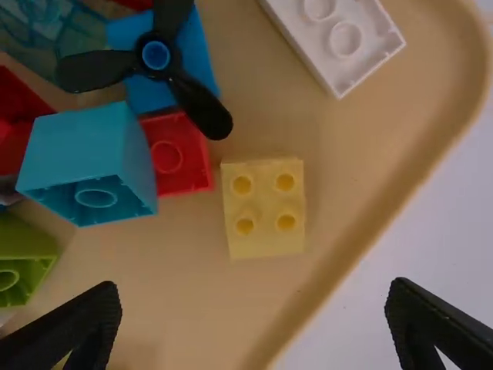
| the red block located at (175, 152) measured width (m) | 0.023 |
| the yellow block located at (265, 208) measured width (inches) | 1.3 |
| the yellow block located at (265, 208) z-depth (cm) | 12.2 |
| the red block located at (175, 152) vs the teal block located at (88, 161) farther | red block |
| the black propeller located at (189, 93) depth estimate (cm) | 10.4 |
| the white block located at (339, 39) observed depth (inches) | 4.5 |
